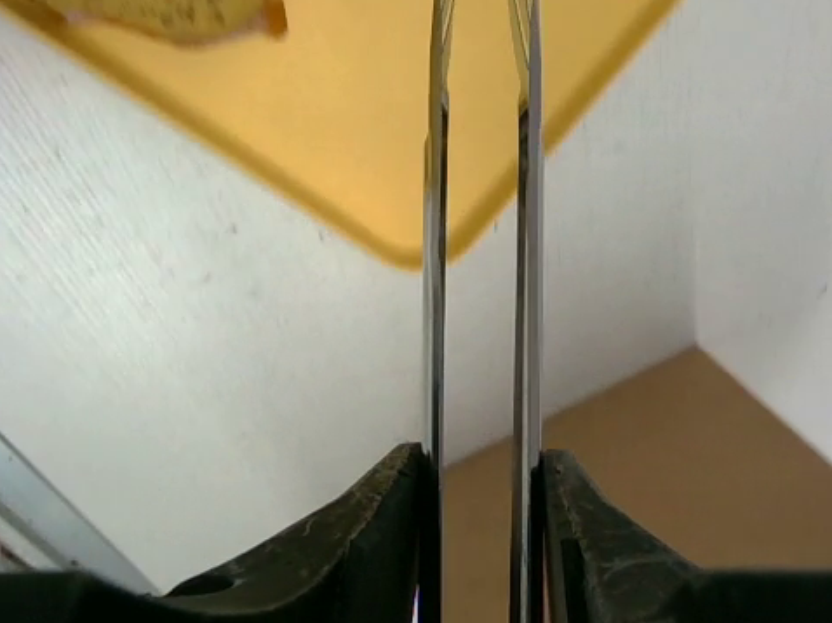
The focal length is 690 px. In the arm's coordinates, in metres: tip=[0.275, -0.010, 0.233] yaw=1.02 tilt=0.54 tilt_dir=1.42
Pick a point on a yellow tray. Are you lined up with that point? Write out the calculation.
Yellow tray: at (321, 108)
Spot straight below the gripper: (257, 150)
Error right in the image ≈ 0.030 m
Error up in the image ≈ 0.014 m
Image right, in the arm's axes = (cos(yaw), sin(yaw)) = (cos(1.02), sin(1.02)) = (0.523, 0.852)
Image up, in the arm's axes = (-sin(yaw), cos(yaw)) = (-0.852, 0.523)
Move = error right × image right + error up × image up = 0.030 × (0.523, 0.852) + 0.014 × (-0.852, 0.523) = (0.004, 0.033) m
New position = tip + move = (0.275, -0.010) + (0.004, 0.033) = (0.279, 0.023) m
Length of the move = √(0.004² + 0.033²) = 0.033 m
Lined up (within 0.02 m)? 0.033 ≥ 0.02, so no
